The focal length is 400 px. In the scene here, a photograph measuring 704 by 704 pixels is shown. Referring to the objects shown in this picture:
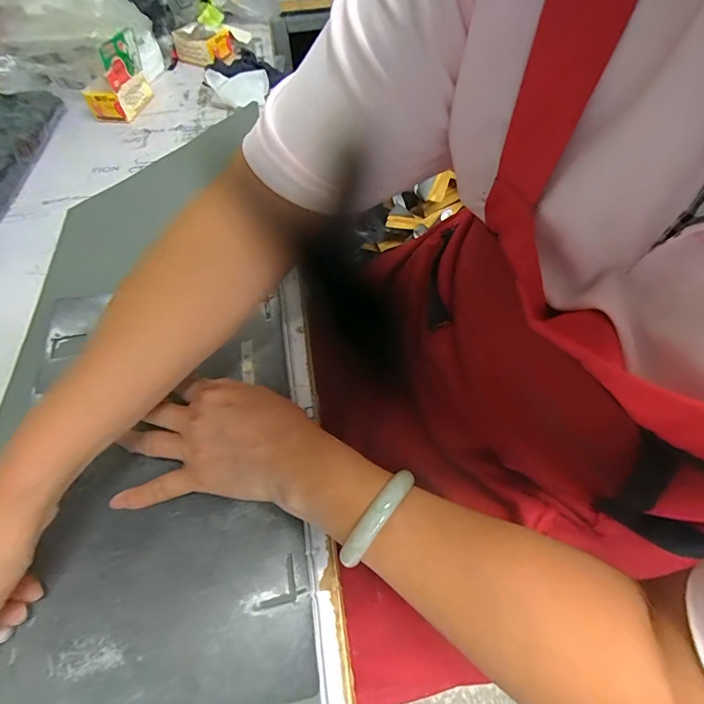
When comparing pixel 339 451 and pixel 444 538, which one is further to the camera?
pixel 339 451

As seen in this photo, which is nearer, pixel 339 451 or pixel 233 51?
pixel 339 451

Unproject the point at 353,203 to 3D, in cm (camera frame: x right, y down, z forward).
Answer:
(0.1, -9.9, 26.5)

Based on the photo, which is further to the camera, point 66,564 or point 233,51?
point 233,51

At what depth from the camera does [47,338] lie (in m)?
0.378

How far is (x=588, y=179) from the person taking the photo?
7.44 inches

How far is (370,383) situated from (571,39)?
35.4 cm

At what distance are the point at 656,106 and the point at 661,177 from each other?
31mm

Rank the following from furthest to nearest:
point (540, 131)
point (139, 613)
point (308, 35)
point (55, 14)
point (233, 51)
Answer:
point (308, 35) > point (233, 51) > point (55, 14) > point (139, 613) > point (540, 131)

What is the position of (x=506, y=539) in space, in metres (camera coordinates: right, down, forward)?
(0.087, 0.106, 0.224)

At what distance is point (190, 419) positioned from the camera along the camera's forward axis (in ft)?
0.898

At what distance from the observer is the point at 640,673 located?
0.168m

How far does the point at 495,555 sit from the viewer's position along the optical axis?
0.707 feet

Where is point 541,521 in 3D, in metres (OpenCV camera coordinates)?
(0.144, 0.130, 0.302)

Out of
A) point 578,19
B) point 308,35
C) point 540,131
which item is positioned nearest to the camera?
point 578,19

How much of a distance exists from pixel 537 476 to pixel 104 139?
75.5 centimetres

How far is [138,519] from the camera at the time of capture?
0.929 ft

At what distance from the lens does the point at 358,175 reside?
0.812ft

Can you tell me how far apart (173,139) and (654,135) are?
2.225ft

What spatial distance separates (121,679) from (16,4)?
0.926 meters

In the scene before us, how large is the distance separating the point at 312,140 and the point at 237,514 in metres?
0.254

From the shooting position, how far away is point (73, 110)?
67.3 cm

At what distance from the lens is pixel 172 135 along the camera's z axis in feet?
2.106
